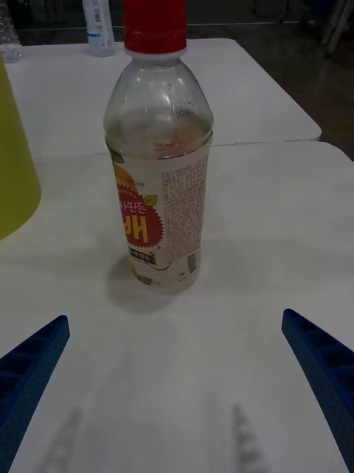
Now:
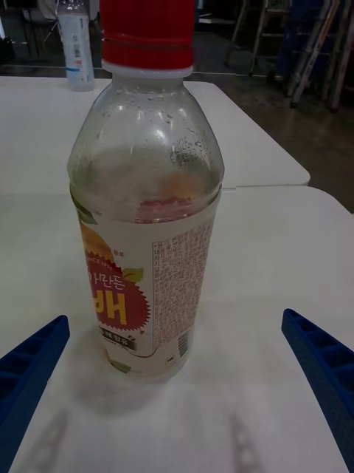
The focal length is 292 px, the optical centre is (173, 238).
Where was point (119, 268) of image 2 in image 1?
[141, 196]
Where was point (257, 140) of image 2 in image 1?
[273, 97]
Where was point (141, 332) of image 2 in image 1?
[159, 247]
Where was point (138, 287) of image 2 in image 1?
[154, 210]
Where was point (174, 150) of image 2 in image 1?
[174, 108]
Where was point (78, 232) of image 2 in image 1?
[108, 185]
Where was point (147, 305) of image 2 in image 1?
[161, 224]
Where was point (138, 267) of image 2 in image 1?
[154, 194]
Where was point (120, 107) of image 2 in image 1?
[138, 79]
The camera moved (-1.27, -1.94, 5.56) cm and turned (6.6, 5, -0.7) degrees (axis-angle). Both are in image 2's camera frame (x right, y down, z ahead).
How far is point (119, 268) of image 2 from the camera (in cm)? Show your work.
In image 1: (141, 196)
Lens distortion: small
Corrected for the turn = (141, 196) rotated by (-6.6, -5, 0.7) degrees = (116, 229)
Shift in y = 229 − 268 = -39 px
Pixels from centre = 229 − 238 = -9 px
Depth = (focal length × move down − pixels from centre × move ahead) ÷ shift = (292 × (-1.94) − (-9) × 5.56) ÷ (-39) = (-566.48 − (-50.04)) ÷ (-39) = -516.44 ÷ (-39) = 13.2 cm
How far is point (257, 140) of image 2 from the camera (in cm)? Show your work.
In image 1: (273, 97)
Lens distortion: small
Corrected for the turn = (273, 97) rotated by (-6.6, -5, 0.7) degrees = (243, 140)
Shift in x = 243 − 257 = -14 px
Pixels from centre = 243 − 173 = 70 px
Depth = (focal length × move right − pixels from centre × move ahead) ÷ shift = (292 × (-1.27) − 70 × 5.56) ÷ (-14) = (-370.84 − 389.2) ÷ (-14) = -760.04 ÷ (-14) = 54.3 cm
